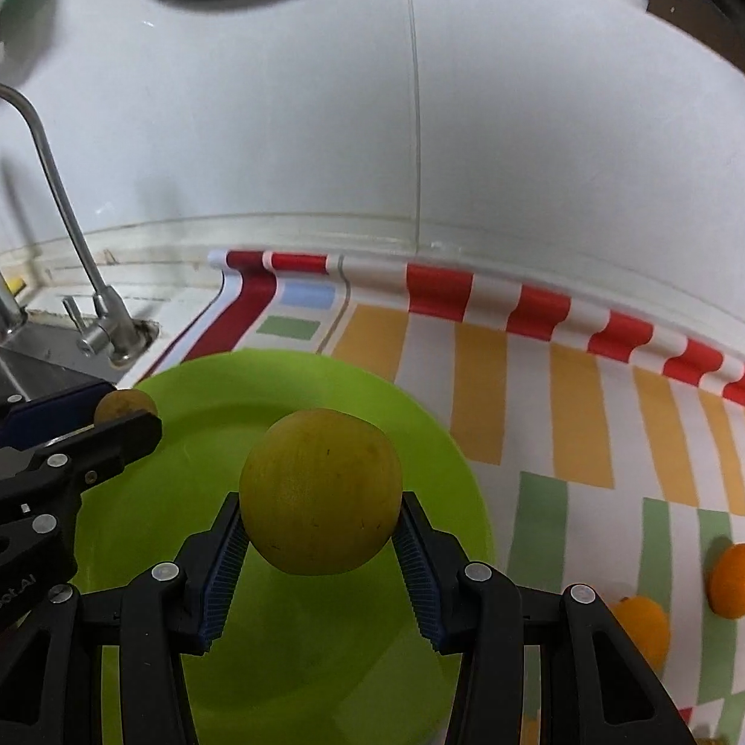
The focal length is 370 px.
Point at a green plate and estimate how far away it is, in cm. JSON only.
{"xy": [320, 672], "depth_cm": 10.9}
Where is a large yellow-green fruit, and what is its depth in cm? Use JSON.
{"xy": [320, 490], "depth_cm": 8.7}
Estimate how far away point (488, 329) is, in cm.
23.2
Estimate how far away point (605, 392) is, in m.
0.19
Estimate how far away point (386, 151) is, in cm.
19.1
